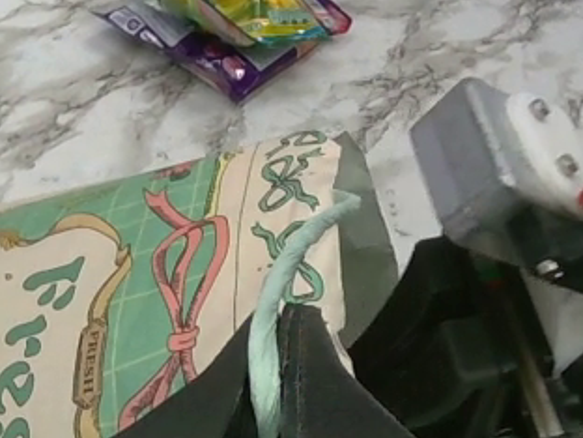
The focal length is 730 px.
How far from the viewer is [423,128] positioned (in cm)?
19.5

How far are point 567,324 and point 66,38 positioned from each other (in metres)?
0.499

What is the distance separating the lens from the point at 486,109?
0.178 meters

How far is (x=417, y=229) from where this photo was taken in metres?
0.510

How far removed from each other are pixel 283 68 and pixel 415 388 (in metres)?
0.403

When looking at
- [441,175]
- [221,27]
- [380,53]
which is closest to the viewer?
[441,175]

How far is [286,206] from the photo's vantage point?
0.202 metres

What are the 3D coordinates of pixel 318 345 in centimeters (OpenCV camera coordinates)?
(0.4, 2.0, 11.7)

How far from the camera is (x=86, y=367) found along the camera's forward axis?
0.201 metres

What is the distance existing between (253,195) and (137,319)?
4.7 cm

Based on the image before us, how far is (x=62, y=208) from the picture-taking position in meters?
0.256

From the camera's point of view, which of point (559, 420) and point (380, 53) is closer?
point (559, 420)

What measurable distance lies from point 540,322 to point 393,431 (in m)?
0.144

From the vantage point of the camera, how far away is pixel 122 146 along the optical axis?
528 millimetres

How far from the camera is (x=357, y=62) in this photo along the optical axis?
616mm

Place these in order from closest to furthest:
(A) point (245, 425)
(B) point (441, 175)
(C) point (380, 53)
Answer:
(A) point (245, 425) < (B) point (441, 175) < (C) point (380, 53)

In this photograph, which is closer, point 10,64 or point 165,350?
point 165,350

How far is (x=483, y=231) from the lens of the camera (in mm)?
173

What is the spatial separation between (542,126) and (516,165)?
19 mm

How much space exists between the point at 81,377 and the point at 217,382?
112 millimetres

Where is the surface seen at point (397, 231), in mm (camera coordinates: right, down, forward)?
(73, 8, 508)

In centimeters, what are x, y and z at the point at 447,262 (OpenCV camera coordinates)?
(4.9, 1.4, 22.7)

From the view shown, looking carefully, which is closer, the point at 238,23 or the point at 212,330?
the point at 212,330
